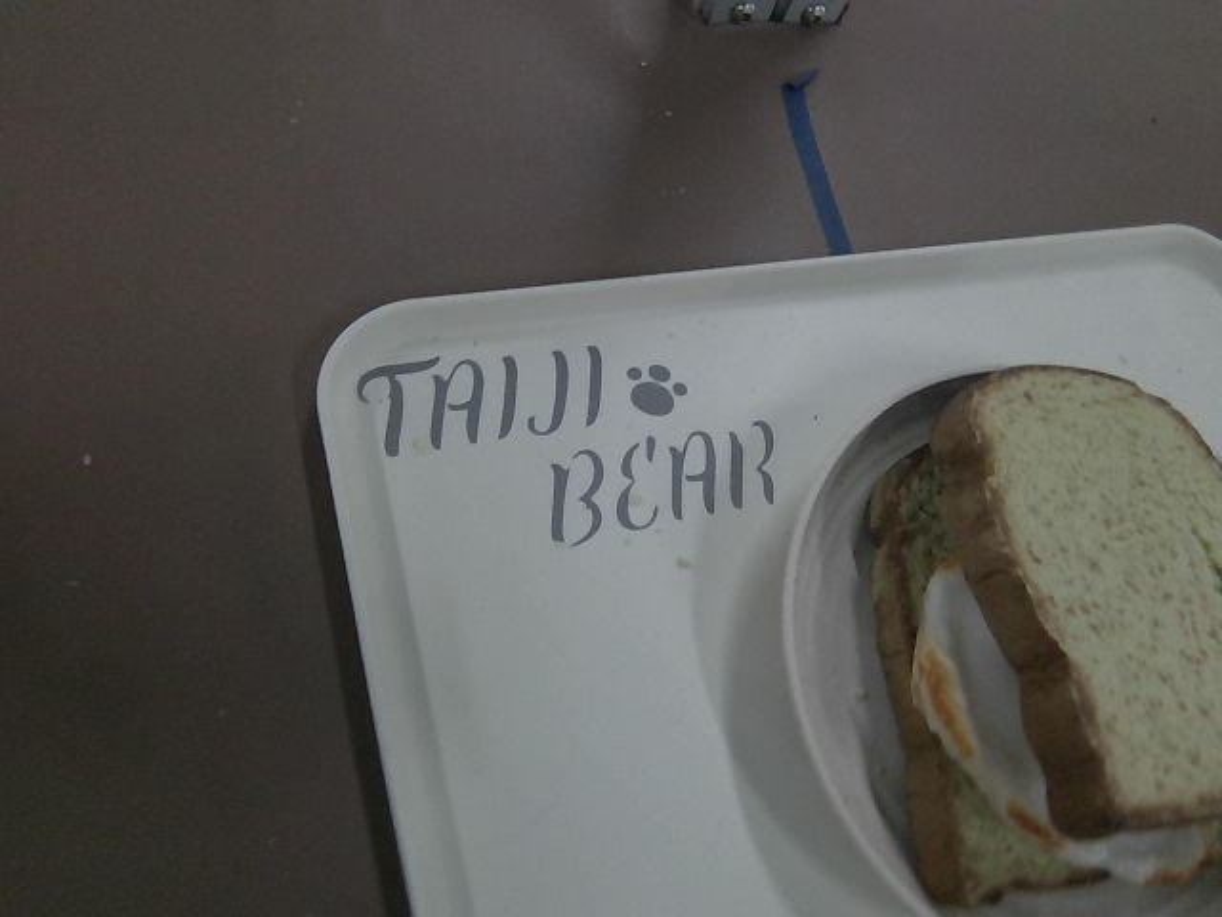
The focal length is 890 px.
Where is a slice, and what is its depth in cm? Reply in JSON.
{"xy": [1083, 488], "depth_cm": 25.8}
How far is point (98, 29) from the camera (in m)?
0.298
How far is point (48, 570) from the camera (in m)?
0.238
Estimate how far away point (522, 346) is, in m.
0.291
